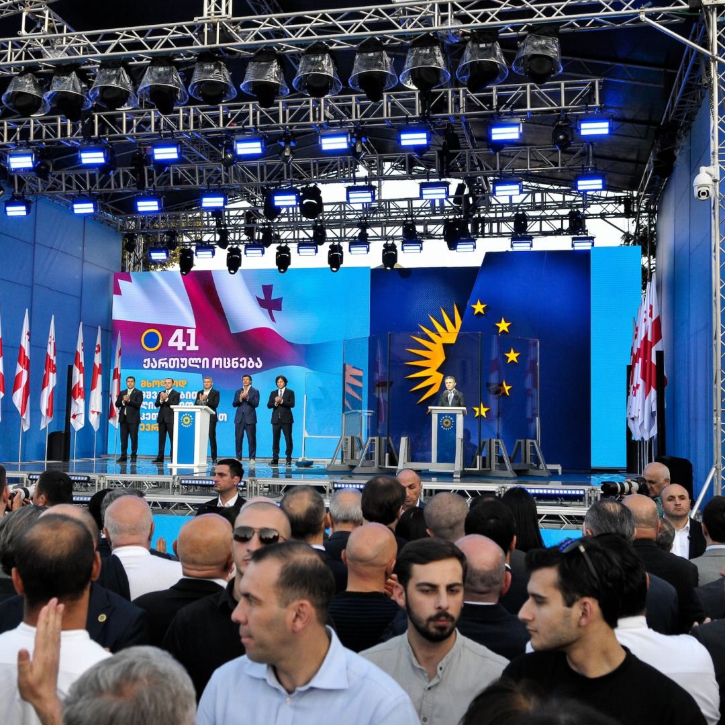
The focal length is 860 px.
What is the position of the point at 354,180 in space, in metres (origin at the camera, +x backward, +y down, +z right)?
(-15.98, -3.39, -0.14)

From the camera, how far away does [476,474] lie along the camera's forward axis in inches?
482

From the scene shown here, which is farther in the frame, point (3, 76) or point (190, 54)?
point (3, 76)

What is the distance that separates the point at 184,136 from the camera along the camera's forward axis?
14.4m

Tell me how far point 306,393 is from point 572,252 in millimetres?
6487

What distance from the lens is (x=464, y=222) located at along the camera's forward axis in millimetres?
16922

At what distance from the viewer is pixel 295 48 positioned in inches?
408

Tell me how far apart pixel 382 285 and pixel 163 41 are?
9452 mm

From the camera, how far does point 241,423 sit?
15.7 m

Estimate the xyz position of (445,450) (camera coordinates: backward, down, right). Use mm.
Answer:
(-12008, 1236, 1161)

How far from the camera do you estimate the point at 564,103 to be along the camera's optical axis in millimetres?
12414

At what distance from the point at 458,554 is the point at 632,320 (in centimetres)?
1634

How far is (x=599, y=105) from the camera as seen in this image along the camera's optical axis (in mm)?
12195

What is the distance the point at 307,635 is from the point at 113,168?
531 inches

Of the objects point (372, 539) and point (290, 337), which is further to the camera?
point (290, 337)

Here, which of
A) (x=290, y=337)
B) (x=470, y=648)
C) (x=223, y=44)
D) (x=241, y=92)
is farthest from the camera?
(x=290, y=337)

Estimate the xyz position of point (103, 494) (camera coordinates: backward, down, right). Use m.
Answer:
(-5.79, 0.89, -1.75)

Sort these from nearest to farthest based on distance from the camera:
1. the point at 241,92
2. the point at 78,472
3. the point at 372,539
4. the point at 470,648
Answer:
the point at 470,648, the point at 372,539, the point at 78,472, the point at 241,92

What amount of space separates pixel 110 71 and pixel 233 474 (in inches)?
243

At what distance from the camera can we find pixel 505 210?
18.4m

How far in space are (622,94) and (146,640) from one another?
42.7ft

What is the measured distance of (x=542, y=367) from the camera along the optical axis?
18.3 metres

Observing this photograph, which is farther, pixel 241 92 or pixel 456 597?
pixel 241 92
